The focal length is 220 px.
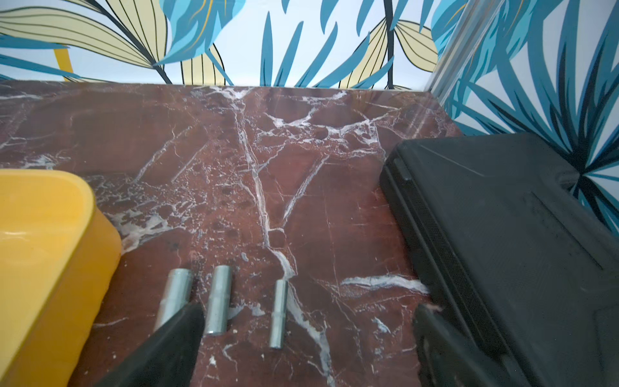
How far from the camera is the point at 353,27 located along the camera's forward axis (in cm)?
37.7

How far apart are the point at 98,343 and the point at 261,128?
26.9cm

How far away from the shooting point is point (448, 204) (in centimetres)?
19.1

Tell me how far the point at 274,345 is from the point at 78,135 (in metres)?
0.347

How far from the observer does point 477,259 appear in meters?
0.163

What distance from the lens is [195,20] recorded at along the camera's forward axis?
0.344m

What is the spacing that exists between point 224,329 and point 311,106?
0.317 m

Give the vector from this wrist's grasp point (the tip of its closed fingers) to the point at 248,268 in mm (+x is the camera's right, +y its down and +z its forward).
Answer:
(-54, 18, 111)

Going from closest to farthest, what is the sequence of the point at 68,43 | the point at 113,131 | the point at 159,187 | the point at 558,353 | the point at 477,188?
the point at 558,353
the point at 477,188
the point at 159,187
the point at 113,131
the point at 68,43

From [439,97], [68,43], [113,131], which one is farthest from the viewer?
[439,97]

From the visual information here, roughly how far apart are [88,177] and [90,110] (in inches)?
5.11

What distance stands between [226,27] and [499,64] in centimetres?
44.4

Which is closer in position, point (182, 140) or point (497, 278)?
point (497, 278)

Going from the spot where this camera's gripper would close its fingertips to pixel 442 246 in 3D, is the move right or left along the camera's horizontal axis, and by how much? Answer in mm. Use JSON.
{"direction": "right", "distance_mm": 114}

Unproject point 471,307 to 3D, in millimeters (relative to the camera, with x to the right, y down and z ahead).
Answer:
(122, 79, 158)

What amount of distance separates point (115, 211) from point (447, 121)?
49.5cm

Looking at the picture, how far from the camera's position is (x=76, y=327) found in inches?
5.88

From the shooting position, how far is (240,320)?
0.594 feet

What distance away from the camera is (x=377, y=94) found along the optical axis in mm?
413

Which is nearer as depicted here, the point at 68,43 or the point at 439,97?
the point at 68,43

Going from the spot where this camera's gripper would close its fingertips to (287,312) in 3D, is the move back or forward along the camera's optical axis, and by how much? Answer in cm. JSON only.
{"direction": "forward", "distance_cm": 9.2}

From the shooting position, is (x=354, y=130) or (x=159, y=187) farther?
(x=354, y=130)

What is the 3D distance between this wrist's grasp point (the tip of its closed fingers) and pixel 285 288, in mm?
101

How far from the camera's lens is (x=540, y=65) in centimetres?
29.4

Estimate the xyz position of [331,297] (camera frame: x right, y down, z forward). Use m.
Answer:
(0.025, 0.091, 0.198)

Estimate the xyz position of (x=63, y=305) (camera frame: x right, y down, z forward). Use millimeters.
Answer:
(-151, 67, 136)

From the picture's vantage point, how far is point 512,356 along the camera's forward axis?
0.441 feet
